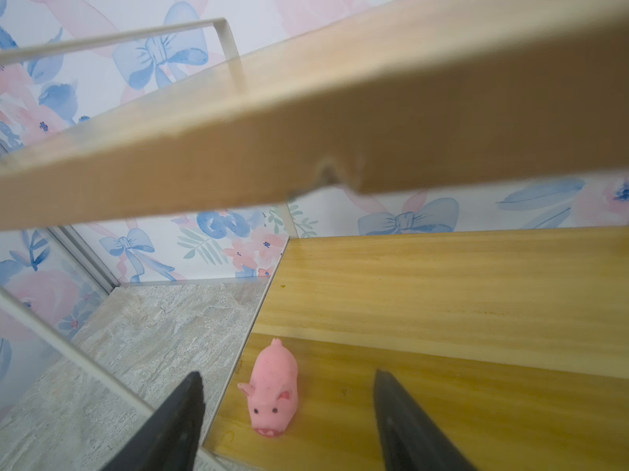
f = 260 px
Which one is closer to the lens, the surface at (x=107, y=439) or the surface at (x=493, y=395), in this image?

surface at (x=493, y=395)

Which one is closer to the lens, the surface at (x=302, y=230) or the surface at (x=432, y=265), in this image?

surface at (x=432, y=265)

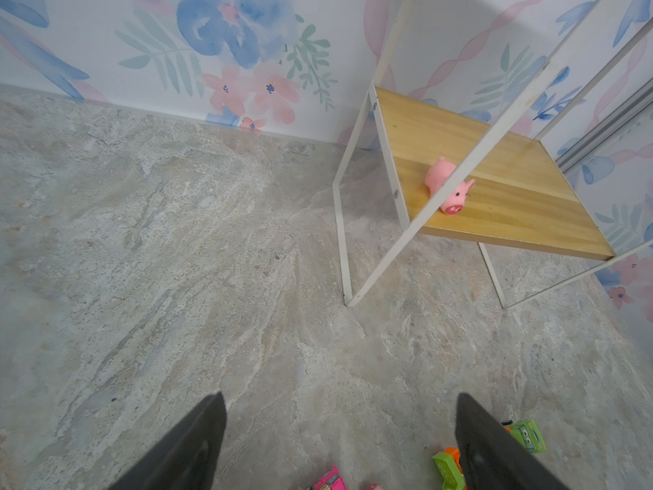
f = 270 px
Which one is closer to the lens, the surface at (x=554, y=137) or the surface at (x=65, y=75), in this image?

surface at (x=65, y=75)

